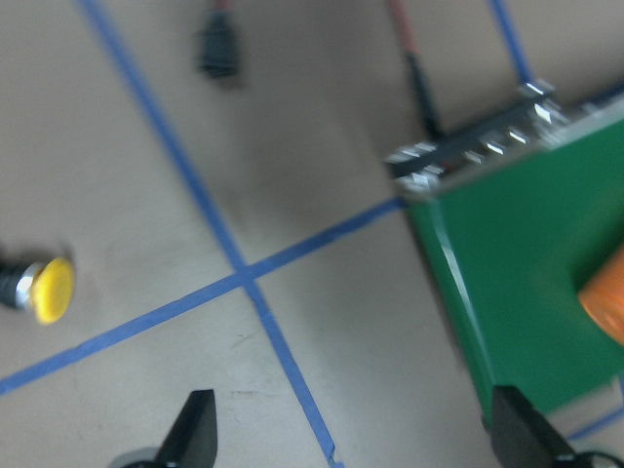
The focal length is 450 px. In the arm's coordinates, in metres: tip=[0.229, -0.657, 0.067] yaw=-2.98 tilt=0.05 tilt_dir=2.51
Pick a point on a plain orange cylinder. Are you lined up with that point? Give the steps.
Plain orange cylinder: pixel (601, 297)
Going straight down, the gripper lands at: (327, 289)
Gap right in the image: about 0.160 m
Gap up in the image: about 0.000 m
Image right, in the arm's axes = (cos(yaw), sin(yaw)) = (cos(-2.98), sin(-2.98)) = (-0.987, -0.161)
Image up, in the arm's axes = (-sin(yaw), cos(yaw)) = (0.161, -0.987)
Move = gap right * image right + gap up * image up = 0.160 * (-0.987, -0.161) + 0.000 * (0.161, -0.987) = (-0.158, -0.026) m
Goal = tip + move = (0.229, -0.657) + (-0.158, -0.026) = (0.071, -0.683) m
Length of the move = sqrt((-0.158)^2 + (-0.026)^2) = 0.160 m
Lined up (within 0.02 m)? 0.160 >= 0.02, so no
